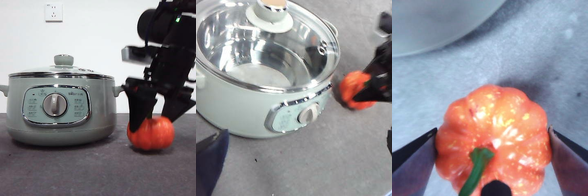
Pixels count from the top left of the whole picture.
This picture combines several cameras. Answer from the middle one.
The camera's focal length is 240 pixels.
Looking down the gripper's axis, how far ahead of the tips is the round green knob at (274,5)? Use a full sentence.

Depth-wise, along the approach, the round green knob at (274,5) lies in front of the fingers by 0.238 metres.

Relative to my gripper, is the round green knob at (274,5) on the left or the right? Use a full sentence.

To line up with the round green knob at (274,5), the gripper must shift left.

